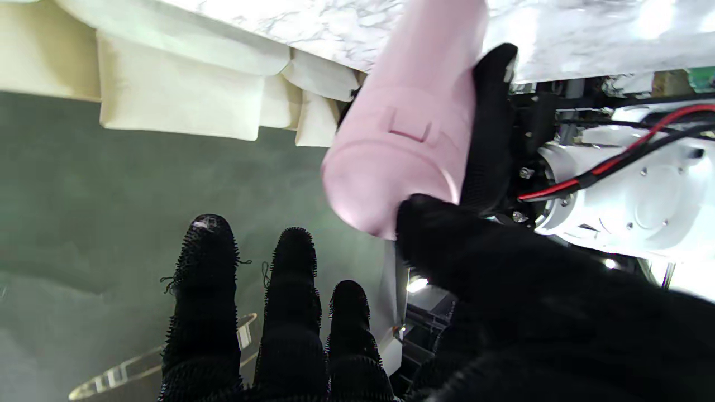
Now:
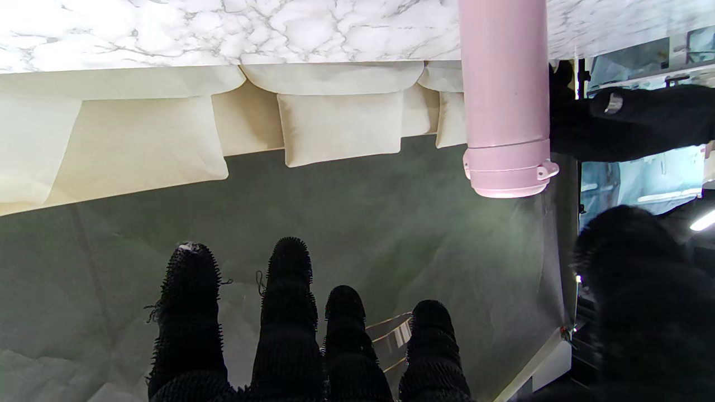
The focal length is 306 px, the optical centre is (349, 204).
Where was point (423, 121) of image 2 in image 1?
[284, 114]
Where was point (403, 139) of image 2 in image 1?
[260, 128]
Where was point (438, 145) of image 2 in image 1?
[297, 142]
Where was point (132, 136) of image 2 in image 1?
out of view
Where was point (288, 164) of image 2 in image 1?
[104, 123]
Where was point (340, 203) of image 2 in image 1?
[176, 184]
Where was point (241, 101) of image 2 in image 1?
[34, 23]
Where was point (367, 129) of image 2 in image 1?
[219, 106]
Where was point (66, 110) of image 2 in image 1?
out of view
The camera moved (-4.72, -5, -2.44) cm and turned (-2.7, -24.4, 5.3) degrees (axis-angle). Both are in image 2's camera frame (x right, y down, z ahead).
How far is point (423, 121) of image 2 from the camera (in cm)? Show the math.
Same point in image 1: (284, 114)
Lens distortion: small
With the camera's turn undone = (284, 114) rotated by (2.7, 24.4, -5.3) degrees = (407, 99)
Shift in y = 99 - 121 = -22 px
Pixels from centre = 99 - 204 = -105 px
Depth = (focal length × move down - pixels from centre × move ahead) / shift = (306 × (-5) - (-105) × (-2.44)) / (-22) = (-1530 - 256.2) / (-22) = -1786.2 / (-22) = 81.2 cm
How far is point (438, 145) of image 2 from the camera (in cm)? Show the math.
Same point in image 1: (297, 142)
Lens distortion: small
With the camera's turn undone = (297, 142) rotated by (2.7, 24.4, -5.3) degrees = (423, 125)
Shift in y = 125 - 145 = -20 px
Pixels from centre = 125 - 204 = -79 px
Depth = (focal length × move down - pixels from centre × move ahead) / shift = (306 × (-5) - (-79) × (-2.44)) / (-20) = (-1530 - 192.76) / (-20) = -1722.76 / (-20) = 86.1 cm
